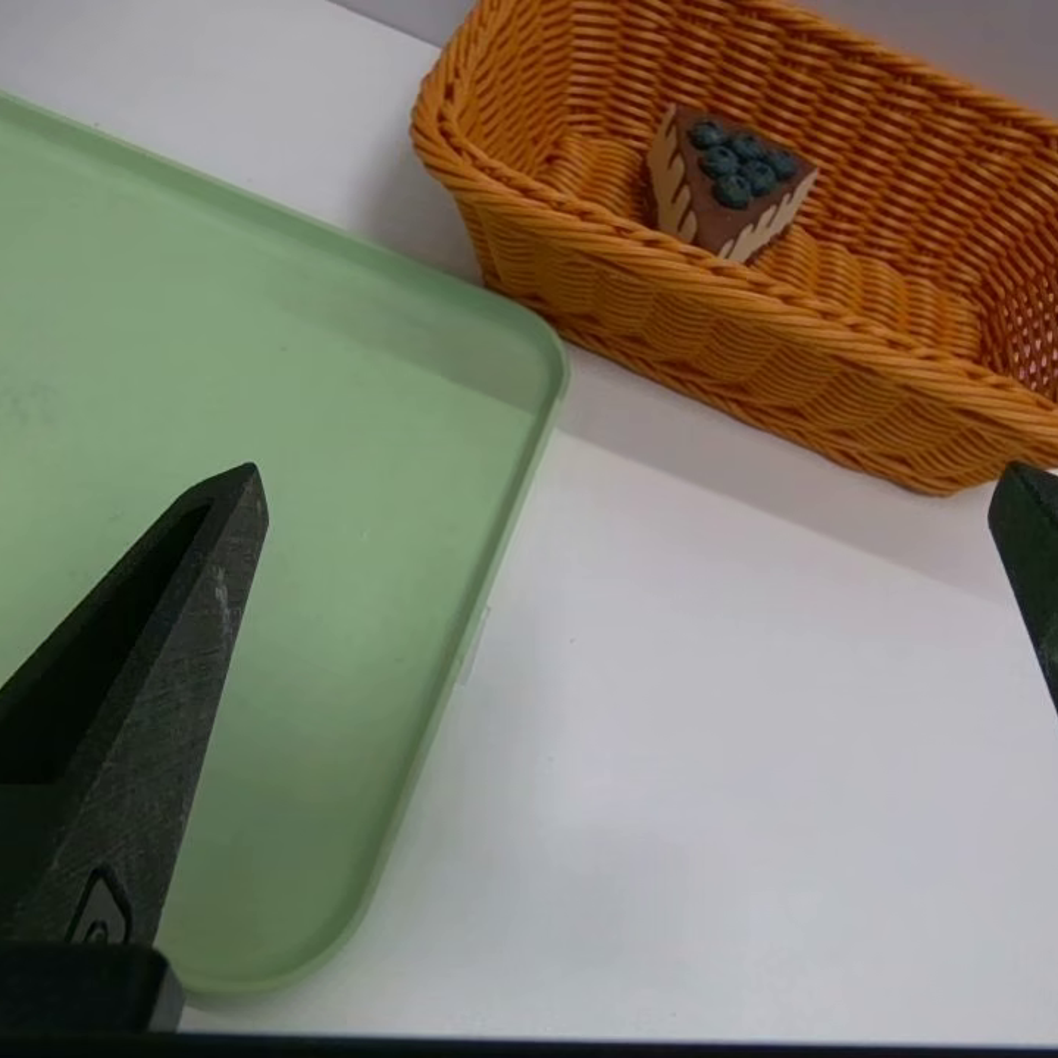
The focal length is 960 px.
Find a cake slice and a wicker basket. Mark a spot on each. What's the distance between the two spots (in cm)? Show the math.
Cake slice: pixel (733, 181), depth ≈ 38.0 cm
Wicker basket: pixel (786, 340), depth ≈ 32.2 cm
Gap across the image ≈ 7.6 cm
Depth gap = 38.0 − 32.2 = 5.8 cm
Straight-line distance = √(gap across the image² + depth gap²) = √(7.6² + 5.8²) = 9.6 cm
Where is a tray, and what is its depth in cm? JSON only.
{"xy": [132, 332], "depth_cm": 34.5}
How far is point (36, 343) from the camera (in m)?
0.333
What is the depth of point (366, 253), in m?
0.384
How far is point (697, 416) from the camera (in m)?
0.395
